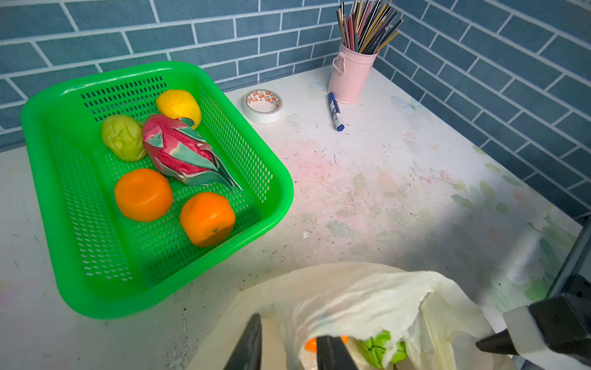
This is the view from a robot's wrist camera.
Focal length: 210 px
Operator: Please identify which of the spot at pixel [92, 35] and the spot at pixel [467, 93] is nearest the camera.
Robot: the spot at pixel [92, 35]
Operator: Between the spot at pixel [92, 35] and the spot at pixel [289, 266], what's the distance in millimetres?
Robot: about 496 mm
Operator: Using depth, how far is the spot at pixel [242, 46] from the spot at pixel [126, 159] in millimetres?
Robot: about 361 mm
Operator: How far do you reckon the spot at pixel [410, 199] is from the spot at pixel [467, 93] in millimetres?
Robot: about 392 mm
Operator: Say the depth of the spot at pixel [289, 266]. (Unit: millimetres)
Robot: about 328 mm
